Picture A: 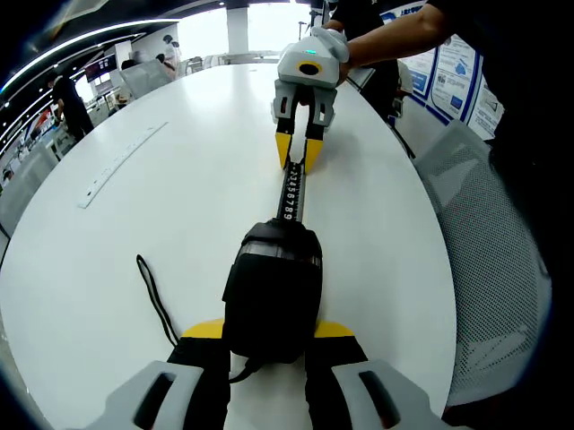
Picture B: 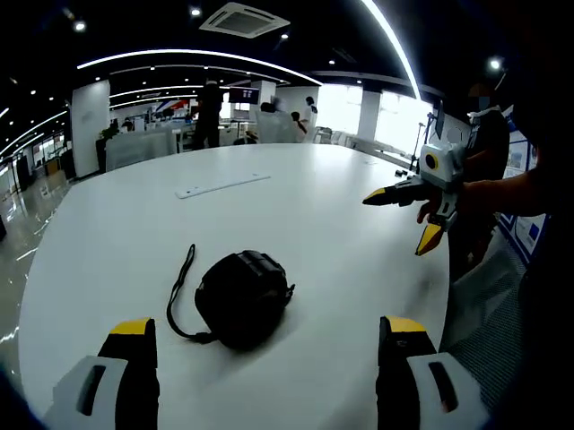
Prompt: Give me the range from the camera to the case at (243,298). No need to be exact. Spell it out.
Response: five inches

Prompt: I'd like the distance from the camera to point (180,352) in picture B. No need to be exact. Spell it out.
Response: six inches

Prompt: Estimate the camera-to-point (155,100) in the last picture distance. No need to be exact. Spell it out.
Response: one hundred seventy inches

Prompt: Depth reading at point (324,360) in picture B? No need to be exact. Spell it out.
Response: six inches

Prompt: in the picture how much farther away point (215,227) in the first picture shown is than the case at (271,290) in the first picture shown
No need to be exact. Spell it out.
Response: five inches

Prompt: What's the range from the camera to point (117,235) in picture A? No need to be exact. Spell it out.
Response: seven inches

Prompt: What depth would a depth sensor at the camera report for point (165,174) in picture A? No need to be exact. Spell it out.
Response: ten inches

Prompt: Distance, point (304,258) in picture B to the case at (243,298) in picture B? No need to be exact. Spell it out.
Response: seven inches

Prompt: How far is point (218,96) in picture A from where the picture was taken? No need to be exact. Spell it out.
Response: nineteen inches

